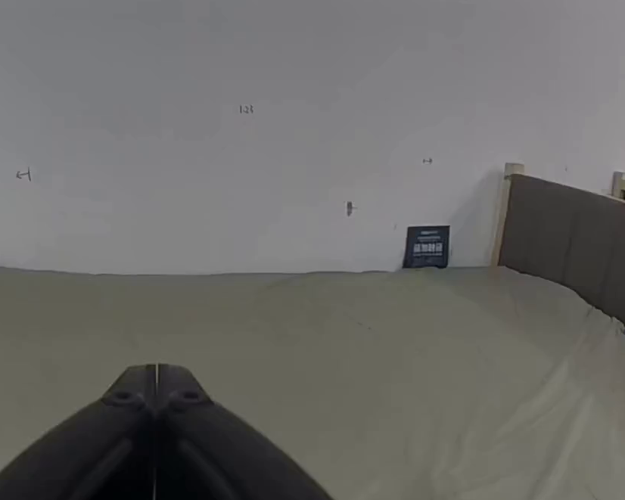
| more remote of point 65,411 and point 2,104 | point 2,104 |
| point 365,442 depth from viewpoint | 0.613 metres |
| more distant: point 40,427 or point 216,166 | point 216,166 |
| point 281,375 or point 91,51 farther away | point 91,51 |
